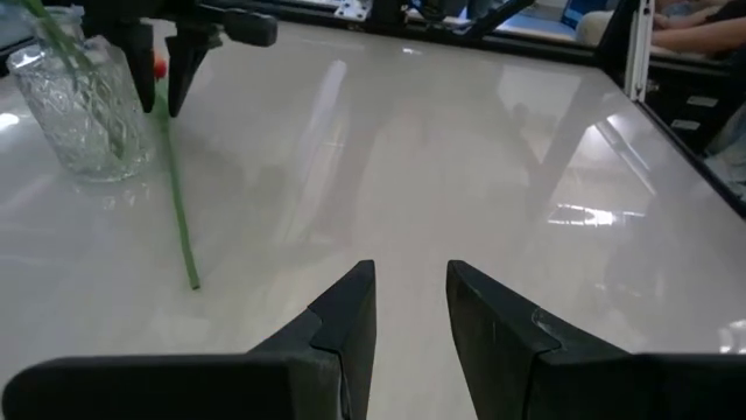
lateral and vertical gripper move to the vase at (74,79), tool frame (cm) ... 20.8 left and 5.4 up
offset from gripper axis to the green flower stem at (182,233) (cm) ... 14.5 left and 4.6 down
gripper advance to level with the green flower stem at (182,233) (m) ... 0.142
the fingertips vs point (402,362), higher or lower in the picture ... higher
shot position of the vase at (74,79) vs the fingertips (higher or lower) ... higher
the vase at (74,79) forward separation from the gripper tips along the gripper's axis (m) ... 0.161
